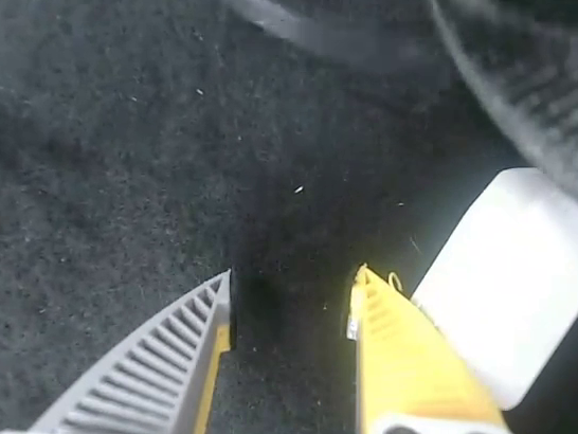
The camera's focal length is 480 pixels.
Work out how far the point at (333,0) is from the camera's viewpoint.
From the viewpoint of this photo, the point at (333,0) is 0.11m away.
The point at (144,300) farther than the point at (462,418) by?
The extra depth of the point at (144,300) over the point at (462,418) is 0.05m.
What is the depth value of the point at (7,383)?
The distance from the camera to the point at (7,383) is 0.13m.
